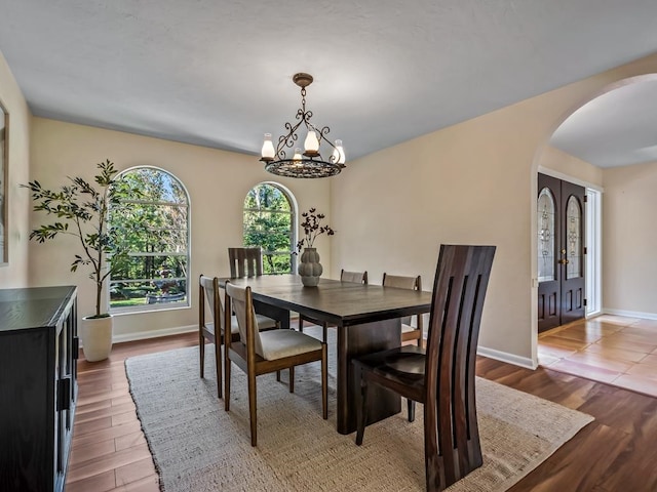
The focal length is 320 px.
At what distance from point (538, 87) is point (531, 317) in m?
2.04

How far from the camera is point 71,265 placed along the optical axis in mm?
3568

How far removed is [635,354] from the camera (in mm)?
3395

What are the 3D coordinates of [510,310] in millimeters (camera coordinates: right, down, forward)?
(1780, 627, 3152)

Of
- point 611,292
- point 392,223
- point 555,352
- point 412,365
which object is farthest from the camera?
point 611,292

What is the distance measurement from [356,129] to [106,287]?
3497 mm

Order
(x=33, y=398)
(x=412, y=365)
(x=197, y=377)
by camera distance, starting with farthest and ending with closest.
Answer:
(x=197, y=377), (x=412, y=365), (x=33, y=398)

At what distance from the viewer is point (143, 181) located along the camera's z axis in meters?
4.07

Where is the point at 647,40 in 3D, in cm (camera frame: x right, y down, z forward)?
(208, -134, 210)

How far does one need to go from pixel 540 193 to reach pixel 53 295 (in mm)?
5021

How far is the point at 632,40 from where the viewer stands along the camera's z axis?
2.11m

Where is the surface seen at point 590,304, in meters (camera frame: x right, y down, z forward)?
(4.34, 0.98, 5.34)

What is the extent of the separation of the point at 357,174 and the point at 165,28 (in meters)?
3.37

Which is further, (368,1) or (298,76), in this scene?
(298,76)

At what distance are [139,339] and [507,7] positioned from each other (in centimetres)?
463

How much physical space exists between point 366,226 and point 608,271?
168 inches

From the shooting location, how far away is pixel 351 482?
1.52 metres

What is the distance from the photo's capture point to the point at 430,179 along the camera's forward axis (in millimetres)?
3893

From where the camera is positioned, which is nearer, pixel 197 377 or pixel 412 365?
pixel 412 365

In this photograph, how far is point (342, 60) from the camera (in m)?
2.35

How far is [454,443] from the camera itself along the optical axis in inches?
59.5

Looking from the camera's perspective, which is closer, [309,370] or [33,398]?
[33,398]

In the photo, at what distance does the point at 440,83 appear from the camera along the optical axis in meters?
2.70
